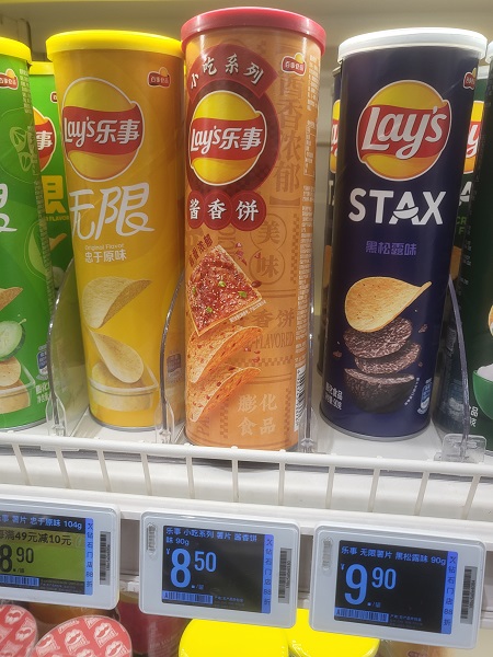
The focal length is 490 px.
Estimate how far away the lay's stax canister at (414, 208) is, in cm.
31.8
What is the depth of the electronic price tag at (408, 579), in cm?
26.2
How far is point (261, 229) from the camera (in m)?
0.259
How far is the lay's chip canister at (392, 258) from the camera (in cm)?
31.8
